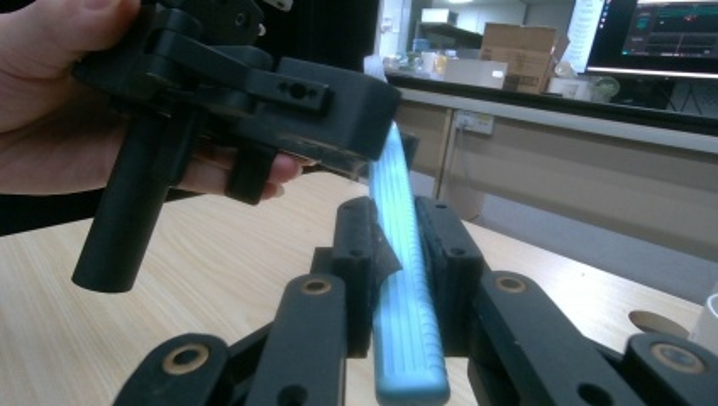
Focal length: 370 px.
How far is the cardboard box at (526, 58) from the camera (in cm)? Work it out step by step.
Physical size ≈ 34.0 cm
Edge pixels: (481, 55), (555, 61)
Size in pixels = √((555 - 481)² + (61 - 55)²) = 74 px
Depth = focal length · physical size / size in pixels = 370 · 34.0 / 74 = 170.0 cm
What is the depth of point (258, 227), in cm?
45.3
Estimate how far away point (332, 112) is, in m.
0.12
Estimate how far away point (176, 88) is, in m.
0.13
